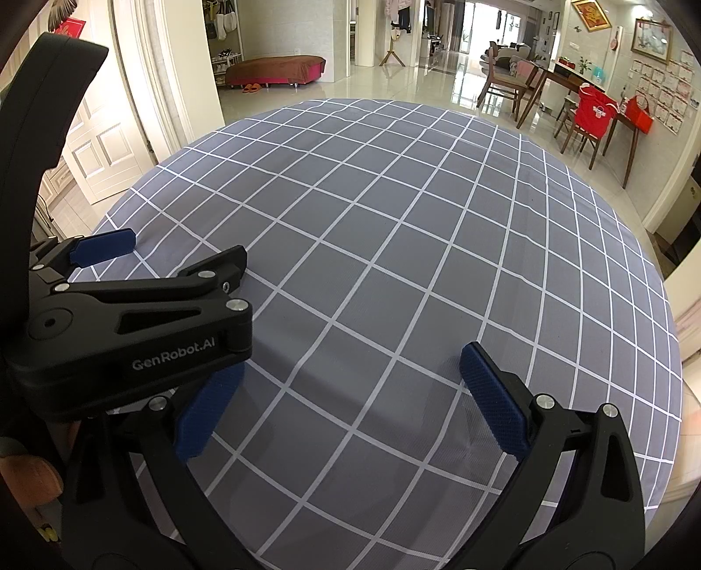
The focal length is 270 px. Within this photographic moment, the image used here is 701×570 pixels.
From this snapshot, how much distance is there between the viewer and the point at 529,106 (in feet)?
5.629

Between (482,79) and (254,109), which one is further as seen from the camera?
(482,79)

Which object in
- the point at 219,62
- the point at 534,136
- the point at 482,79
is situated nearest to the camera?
the point at 534,136

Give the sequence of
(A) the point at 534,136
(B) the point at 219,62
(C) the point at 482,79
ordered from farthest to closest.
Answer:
(C) the point at 482,79 → (B) the point at 219,62 → (A) the point at 534,136

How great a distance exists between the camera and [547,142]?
5.926ft

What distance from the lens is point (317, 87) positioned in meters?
2.280

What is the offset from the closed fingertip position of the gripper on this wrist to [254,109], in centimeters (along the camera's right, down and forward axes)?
(-85.4, -144.1, 183.3)

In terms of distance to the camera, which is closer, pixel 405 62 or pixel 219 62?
pixel 219 62

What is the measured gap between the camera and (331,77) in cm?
230.8

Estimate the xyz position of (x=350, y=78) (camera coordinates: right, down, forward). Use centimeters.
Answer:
(-1.0, -212.4, 247.0)

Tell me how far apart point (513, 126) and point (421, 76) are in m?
1.508

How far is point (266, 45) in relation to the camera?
6.756 ft

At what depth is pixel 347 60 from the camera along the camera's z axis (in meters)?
2.319

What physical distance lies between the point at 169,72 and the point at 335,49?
6.116ft

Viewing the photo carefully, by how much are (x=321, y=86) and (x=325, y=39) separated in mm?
533

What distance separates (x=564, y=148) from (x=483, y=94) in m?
0.950

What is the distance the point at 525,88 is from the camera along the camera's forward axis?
5.551ft

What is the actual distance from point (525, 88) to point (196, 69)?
8.632 feet

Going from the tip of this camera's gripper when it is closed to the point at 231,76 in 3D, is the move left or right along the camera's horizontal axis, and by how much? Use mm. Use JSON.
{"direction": "left", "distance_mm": 1334}

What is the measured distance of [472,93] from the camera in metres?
2.440

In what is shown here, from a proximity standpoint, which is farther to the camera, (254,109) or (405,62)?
(405,62)

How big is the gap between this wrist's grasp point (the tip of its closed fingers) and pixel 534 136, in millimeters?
2729

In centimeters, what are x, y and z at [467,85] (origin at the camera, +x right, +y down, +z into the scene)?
(148.4, -236.4, 264.3)

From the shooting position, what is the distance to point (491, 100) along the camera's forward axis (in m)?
2.272

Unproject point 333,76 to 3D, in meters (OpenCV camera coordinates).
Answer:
(-0.191, -2.002, 2.292)

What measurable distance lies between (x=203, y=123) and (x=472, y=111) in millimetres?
2223
